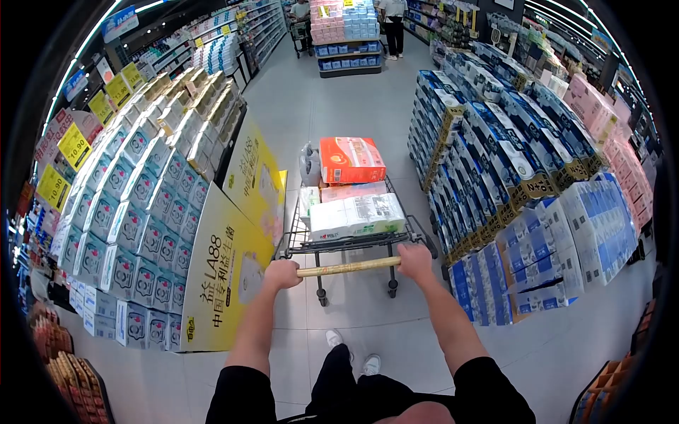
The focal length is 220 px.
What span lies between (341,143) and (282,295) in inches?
44.28

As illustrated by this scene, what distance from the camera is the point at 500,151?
2.252ft

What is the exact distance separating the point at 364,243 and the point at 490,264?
0.63 meters

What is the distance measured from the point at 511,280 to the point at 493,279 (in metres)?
0.10

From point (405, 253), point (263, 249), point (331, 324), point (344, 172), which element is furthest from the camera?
point (263, 249)

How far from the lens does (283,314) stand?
56.14 inches

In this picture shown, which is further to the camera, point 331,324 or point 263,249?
point 263,249

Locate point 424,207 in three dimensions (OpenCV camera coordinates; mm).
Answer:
(740, -41, 1792)

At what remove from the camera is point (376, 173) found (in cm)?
97.5

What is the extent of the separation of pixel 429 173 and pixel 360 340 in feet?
4.32

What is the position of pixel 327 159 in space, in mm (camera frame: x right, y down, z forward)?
(-52, -243, 967)

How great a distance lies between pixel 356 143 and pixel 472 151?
1.999 feet

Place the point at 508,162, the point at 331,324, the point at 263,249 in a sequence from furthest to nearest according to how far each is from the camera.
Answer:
the point at 263,249
the point at 331,324
the point at 508,162

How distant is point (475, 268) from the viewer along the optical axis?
94.0cm

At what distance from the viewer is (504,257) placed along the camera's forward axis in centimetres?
75.0

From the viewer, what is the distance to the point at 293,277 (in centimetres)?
57.7

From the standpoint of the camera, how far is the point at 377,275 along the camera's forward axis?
4.963ft

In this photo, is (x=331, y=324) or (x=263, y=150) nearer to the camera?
(x=331, y=324)

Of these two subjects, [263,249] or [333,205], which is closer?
[333,205]

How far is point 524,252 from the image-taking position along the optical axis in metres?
0.59

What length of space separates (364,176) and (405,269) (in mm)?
532

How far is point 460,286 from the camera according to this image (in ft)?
3.72

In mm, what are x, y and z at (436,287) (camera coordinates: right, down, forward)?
(220, 169, 433)
